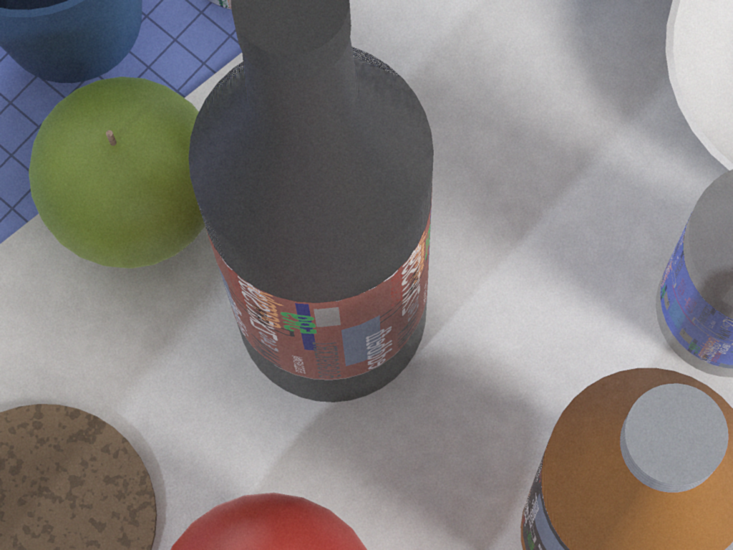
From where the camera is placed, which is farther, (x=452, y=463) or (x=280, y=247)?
(x=452, y=463)

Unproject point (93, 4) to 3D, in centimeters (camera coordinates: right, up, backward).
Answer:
(-10.2, 10.1, -71.9)

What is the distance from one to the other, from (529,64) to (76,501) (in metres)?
0.26

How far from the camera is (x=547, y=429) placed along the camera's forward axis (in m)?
0.76

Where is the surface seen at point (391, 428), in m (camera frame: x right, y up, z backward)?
(0.010, -0.061, -0.760)

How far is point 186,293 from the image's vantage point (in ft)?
2.55

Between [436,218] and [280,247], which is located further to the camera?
[436,218]

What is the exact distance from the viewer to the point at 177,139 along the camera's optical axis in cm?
72.8

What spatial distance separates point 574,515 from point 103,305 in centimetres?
25.0

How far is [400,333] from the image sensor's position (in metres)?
0.70

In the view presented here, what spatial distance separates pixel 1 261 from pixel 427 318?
175 millimetres

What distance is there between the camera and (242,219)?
0.57 metres

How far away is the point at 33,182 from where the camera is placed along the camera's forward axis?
73.9 cm

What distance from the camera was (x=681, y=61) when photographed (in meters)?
0.78

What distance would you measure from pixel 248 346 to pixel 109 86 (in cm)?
11.3

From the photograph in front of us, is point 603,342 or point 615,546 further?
point 603,342

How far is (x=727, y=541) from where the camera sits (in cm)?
60.6

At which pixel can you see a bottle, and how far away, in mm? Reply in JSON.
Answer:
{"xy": [636, 468], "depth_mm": 561}
